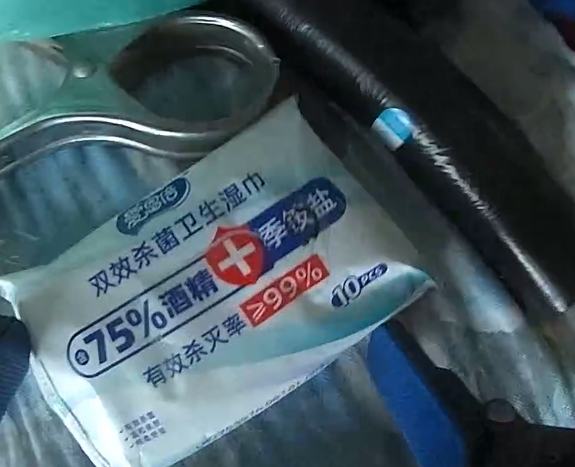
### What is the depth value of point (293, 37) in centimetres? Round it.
12cm.

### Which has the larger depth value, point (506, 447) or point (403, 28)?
Point (403, 28).

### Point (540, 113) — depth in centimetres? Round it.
15cm.

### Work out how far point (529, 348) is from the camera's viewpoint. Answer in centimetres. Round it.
13cm.

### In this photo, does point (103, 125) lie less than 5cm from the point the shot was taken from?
No.

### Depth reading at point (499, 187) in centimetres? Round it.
11cm.

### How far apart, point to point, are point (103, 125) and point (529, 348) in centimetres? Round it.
15cm.

